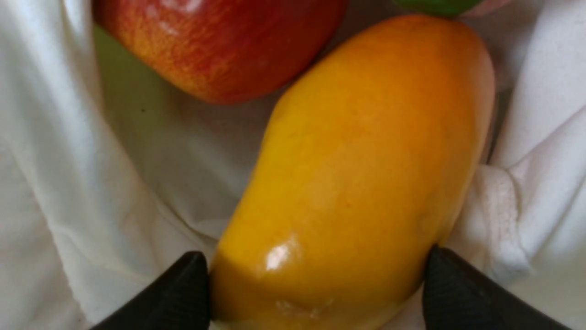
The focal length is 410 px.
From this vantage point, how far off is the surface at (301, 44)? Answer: About 11.1 centimeters.
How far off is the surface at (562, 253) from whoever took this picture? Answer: About 13.2 centimeters.
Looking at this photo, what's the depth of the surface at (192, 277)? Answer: About 10.2 centimeters.
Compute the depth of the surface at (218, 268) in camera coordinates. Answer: About 11.2 centimeters.
